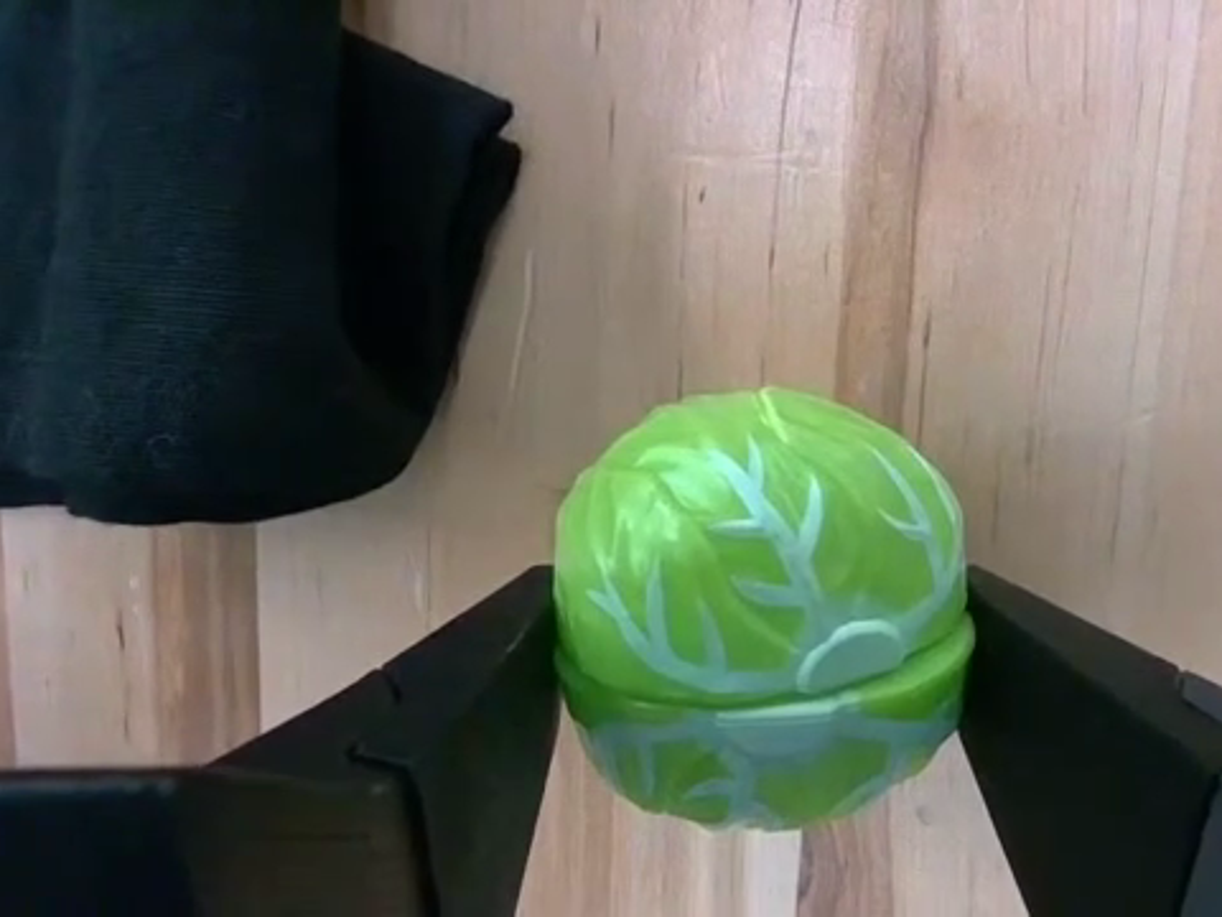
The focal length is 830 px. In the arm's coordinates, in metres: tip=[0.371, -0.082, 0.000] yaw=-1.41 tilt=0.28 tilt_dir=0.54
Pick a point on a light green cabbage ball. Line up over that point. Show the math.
Light green cabbage ball: pixel (759, 607)
Going straight down, the gripper lands at: (768, 610)
Offset right in the image ≈ -0.001 m
Offset up in the image ≈ 0.009 m
Image right, in the arm's axes = (cos(yaw), sin(yaw)) = (cos(-1.41), sin(-1.41)) = (0.160, -0.987)
Image up, in the arm's axes = (-sin(yaw), cos(yaw)) = (0.987, 0.160)
Move = offset right × image right + offset up × image up = -0.001 × (0.160, -0.987) + 0.009 × (0.987, 0.160) = (0.009, 0.002) m
Target = tip + move = (0.371, -0.082) + (0.009, 0.002) = (0.380, -0.080) m
Length of the move = √(0.009² + 0.002²) = 0.009 m
Lined up to begin with (within 0.02 m)? 0.009 < 0.02, so yes
